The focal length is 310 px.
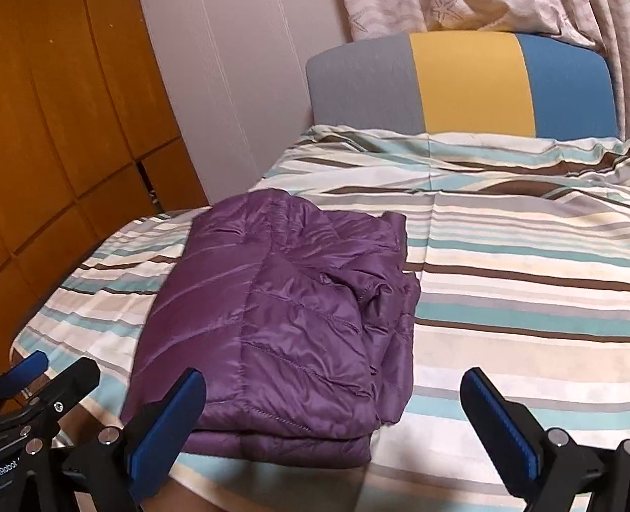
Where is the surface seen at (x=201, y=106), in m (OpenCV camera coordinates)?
(-0.628, -0.832, 1.494)

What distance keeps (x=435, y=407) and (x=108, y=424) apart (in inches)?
13.02

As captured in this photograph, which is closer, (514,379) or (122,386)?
(514,379)

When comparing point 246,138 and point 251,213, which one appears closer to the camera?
point 251,213

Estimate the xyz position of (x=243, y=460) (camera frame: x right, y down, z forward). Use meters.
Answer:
(-0.058, 0.157, 0.199)

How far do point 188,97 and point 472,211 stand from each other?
1640 mm

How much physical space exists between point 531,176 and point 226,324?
715mm

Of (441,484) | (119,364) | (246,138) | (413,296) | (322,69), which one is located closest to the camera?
(441,484)

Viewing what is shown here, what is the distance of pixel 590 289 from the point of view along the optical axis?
0.809 ft

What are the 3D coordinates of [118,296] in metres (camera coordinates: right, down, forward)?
(-0.372, 0.066, 0.498)

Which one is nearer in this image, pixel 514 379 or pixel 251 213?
pixel 514 379

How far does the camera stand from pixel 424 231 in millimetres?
412

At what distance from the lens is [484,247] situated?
0.356m

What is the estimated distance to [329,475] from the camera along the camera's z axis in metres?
0.178

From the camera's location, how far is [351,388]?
0.177 meters

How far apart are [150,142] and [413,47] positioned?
1.327 metres

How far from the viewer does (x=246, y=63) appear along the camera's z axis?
1281mm

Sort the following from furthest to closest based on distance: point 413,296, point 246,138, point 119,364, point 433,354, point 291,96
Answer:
point 246,138, point 291,96, point 119,364, point 413,296, point 433,354

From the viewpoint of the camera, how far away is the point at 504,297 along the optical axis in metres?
0.281

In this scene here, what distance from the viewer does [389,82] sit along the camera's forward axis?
35.16 inches

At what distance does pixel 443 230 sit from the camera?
404mm

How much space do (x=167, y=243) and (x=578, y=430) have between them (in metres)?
0.707

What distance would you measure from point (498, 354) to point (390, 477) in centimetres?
14.3
